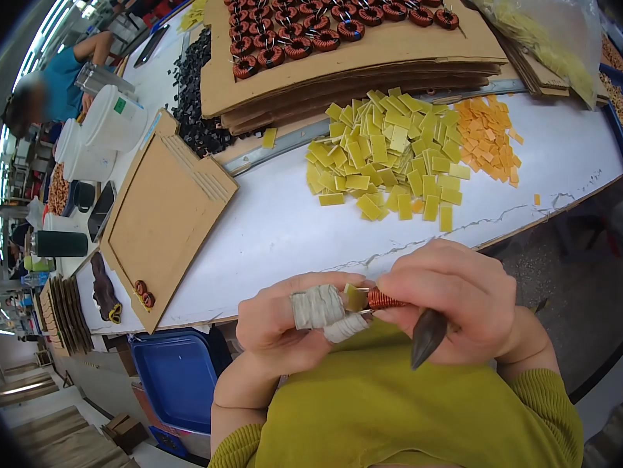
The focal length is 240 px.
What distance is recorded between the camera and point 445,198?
24.2 centimetres

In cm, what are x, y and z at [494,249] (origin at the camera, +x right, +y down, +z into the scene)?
(66.8, 5.6, 68.8)

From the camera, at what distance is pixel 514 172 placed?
215mm

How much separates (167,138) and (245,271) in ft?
0.825

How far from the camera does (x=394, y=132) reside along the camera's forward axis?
22.1cm

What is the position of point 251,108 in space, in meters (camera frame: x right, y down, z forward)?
(-0.070, -0.144, 0.243)

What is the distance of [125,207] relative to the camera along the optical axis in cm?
35.7

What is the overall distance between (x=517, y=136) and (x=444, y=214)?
6.56 inches

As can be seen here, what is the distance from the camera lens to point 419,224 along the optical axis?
0.824 ft

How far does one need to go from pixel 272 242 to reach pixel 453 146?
0.254 metres

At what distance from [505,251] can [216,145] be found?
95.8 cm

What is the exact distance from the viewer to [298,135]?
28.1cm

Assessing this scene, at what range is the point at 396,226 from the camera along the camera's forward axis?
258 millimetres

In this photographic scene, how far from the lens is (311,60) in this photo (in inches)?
7.46

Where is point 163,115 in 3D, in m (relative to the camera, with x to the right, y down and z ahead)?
(-0.256, -0.202, 0.315)

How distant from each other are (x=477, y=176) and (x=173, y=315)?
1.630ft

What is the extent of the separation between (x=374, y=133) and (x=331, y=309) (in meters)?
0.187

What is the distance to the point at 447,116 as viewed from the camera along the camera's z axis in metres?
0.234
